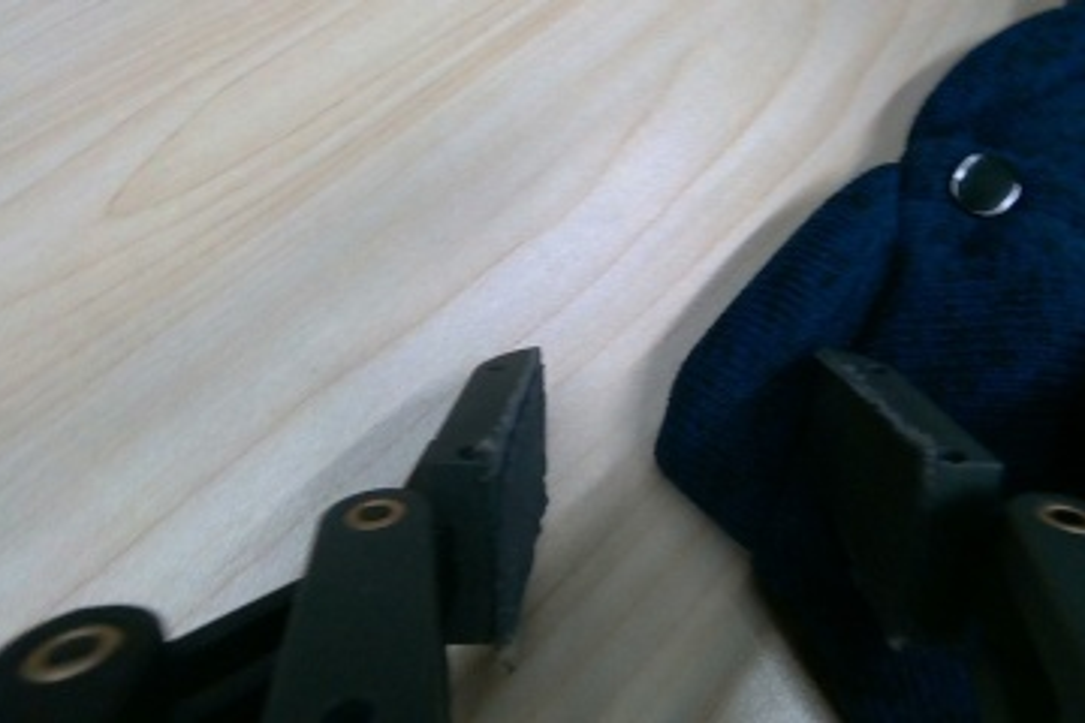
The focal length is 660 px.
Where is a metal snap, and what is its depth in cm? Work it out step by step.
Position in the image: (987, 182)
Edges: (950, 185), (1020, 185)
Span in pixels = 1020 - 950 = 70 px
Physical span ≈ 1.2 cm
Depth = focal length · physical span / span in pixels = 660 · 1.2 / 70 = 11.3 cm
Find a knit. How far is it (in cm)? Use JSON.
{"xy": [1038, 302], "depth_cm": 9.3}
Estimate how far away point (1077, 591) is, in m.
0.06
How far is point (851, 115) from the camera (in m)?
0.15
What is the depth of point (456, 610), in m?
0.07
